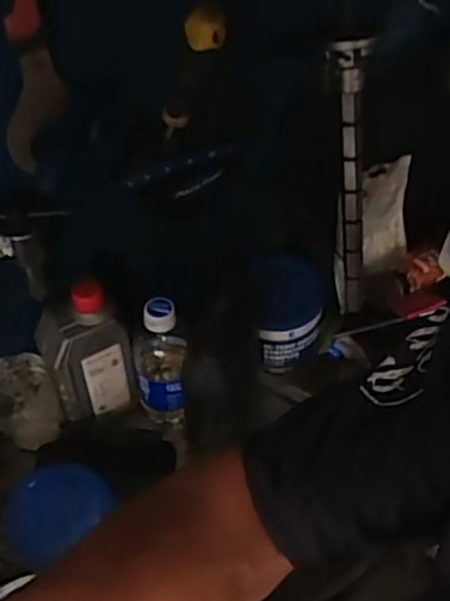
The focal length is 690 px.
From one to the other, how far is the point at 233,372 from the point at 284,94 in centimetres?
25.4

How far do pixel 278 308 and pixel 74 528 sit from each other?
300mm

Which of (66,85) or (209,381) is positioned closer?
(66,85)

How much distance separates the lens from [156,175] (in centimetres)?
60.9

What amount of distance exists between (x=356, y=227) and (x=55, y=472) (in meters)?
0.39

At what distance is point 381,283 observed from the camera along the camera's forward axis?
76.9 cm

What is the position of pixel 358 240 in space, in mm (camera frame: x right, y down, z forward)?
(141, -63, 727)

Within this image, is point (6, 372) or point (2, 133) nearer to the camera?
point (2, 133)

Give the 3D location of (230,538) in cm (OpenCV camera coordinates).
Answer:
(0.3, 12.7, 36.3)

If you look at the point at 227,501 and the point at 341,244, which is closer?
the point at 227,501

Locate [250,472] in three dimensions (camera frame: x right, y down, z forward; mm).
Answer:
(14, 94, 372)

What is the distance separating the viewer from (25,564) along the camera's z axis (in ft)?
2.15

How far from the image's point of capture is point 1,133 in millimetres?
559

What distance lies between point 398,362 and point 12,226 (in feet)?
1.23

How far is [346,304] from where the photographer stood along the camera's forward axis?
2.535ft

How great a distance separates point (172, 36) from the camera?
70.2 cm

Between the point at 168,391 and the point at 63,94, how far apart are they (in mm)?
303

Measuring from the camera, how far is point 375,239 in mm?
803

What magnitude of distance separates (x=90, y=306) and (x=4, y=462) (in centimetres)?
20.8

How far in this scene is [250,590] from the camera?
381 mm

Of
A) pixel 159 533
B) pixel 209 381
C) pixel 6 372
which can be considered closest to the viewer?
pixel 159 533

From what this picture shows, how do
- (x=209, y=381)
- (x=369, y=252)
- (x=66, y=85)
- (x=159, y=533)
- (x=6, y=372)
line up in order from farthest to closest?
(x=369, y=252)
(x=6, y=372)
(x=209, y=381)
(x=66, y=85)
(x=159, y=533)

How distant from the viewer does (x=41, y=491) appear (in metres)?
0.66
